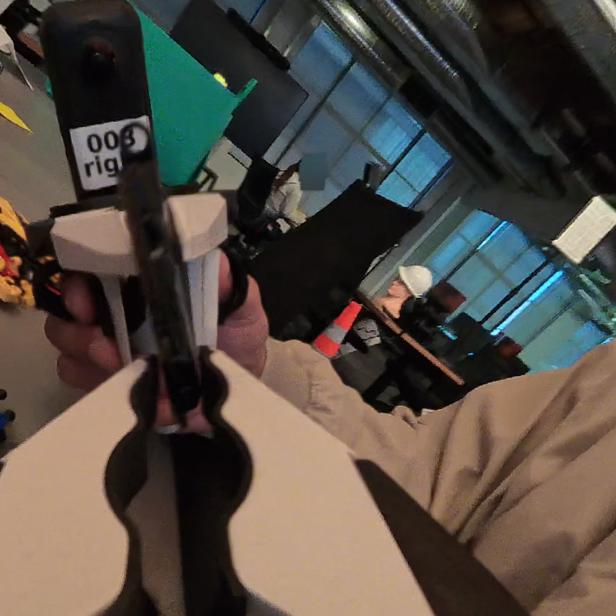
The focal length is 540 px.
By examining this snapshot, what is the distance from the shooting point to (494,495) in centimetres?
39.1

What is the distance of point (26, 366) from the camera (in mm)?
302

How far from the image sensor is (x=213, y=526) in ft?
0.915

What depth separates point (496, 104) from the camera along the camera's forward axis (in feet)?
18.769

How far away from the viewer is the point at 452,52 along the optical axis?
5.573 meters

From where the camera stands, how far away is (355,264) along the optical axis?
50.44 inches

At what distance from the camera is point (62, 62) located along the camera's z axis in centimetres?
24.3
